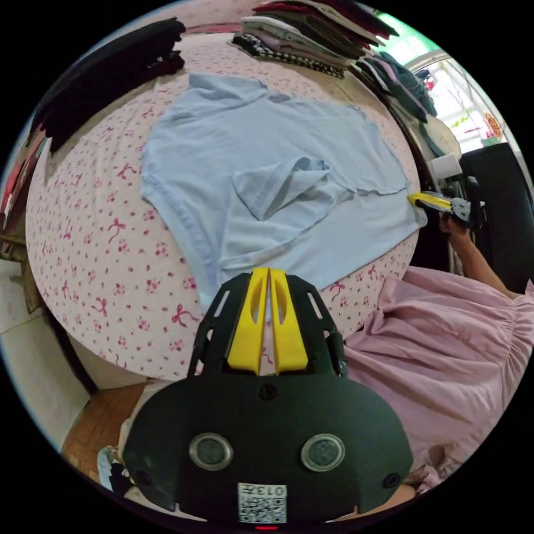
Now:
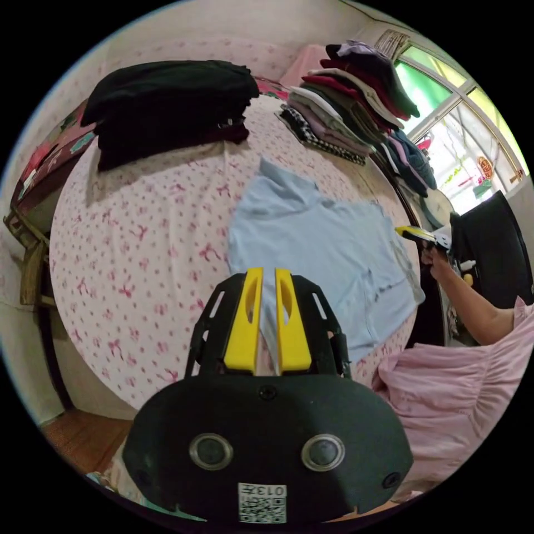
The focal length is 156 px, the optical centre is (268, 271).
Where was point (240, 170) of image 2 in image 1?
[169, 92]
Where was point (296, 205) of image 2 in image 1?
[230, 102]
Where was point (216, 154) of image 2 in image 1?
[148, 89]
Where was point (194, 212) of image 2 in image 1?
[118, 142]
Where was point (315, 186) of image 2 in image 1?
[261, 85]
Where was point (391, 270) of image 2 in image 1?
[377, 175]
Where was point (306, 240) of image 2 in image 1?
[241, 132]
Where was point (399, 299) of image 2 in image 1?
[391, 213]
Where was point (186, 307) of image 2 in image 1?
[106, 229]
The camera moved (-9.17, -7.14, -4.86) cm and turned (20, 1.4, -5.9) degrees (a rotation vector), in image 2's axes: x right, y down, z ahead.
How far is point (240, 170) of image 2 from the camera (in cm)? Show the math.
Same point in image 1: (169, 92)
Lens distortion: too large to triangulate
Depth by eye: about 26.8 cm
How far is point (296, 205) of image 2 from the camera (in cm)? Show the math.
Same point in image 1: (230, 102)
Lens distortion: too large to triangulate
Depth by eye: about 28.1 cm
